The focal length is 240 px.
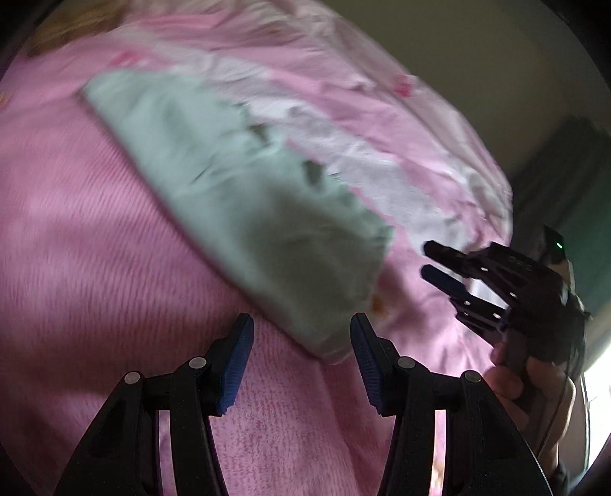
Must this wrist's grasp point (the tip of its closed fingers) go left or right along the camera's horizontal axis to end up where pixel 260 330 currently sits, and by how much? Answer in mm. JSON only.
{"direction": "left", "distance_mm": 24}

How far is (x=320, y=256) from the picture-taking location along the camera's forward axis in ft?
0.58

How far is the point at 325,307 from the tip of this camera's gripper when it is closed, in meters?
0.03

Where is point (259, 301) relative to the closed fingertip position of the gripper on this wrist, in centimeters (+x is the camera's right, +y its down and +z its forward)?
(-2.5, -1.0, 0.4)

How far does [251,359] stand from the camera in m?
0.12

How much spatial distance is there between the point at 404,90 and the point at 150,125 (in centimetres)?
59.5

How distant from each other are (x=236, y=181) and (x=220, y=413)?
150 mm

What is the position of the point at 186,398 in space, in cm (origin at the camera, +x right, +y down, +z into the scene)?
(-3.6, 4.3, 5.7)

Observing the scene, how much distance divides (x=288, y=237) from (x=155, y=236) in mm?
92

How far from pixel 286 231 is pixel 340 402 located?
0.12 meters

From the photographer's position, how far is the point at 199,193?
0.464ft

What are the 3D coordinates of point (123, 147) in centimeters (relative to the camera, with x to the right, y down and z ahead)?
(-12.1, -7.6, 11.1)

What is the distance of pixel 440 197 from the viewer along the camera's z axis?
1.223 feet

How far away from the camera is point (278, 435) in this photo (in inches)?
3.71

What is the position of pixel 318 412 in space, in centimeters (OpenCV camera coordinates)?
(1.0, 8.9, 11.6)

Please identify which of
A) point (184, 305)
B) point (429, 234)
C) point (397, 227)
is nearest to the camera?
point (184, 305)

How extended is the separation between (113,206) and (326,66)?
0.52 meters

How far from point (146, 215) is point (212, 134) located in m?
0.09

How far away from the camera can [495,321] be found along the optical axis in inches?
6.58

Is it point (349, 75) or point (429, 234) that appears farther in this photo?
point (349, 75)

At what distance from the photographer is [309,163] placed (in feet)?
0.78

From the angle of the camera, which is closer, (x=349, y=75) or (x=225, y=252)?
(x=225, y=252)

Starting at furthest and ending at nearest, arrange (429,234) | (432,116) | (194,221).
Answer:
(432,116)
(429,234)
(194,221)

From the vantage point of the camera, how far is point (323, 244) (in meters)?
0.18

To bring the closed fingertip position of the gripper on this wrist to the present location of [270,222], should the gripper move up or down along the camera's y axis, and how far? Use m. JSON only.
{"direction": "up", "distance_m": 0.062}

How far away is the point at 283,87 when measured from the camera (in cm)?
32.5

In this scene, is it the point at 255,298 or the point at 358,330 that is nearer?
the point at 358,330
